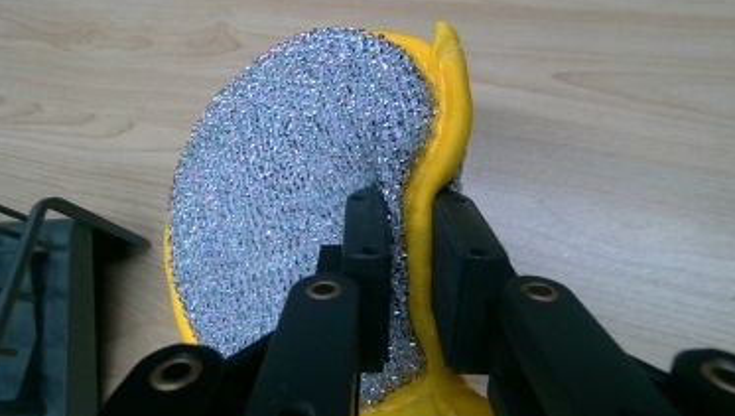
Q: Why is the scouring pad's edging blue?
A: It's yellow, not blue.
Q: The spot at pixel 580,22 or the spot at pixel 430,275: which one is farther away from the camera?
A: spot at pixel 580,22
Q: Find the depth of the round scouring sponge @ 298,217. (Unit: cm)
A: 11.9
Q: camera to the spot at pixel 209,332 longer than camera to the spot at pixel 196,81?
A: nope
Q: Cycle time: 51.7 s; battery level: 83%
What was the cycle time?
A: 51.7 s
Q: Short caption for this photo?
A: Gripper holding a scouring pad
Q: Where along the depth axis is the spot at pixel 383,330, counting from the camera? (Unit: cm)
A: 7.9
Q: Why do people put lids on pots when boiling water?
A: A lid traps heat, so the water boils faster.
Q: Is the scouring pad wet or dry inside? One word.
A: Unknown
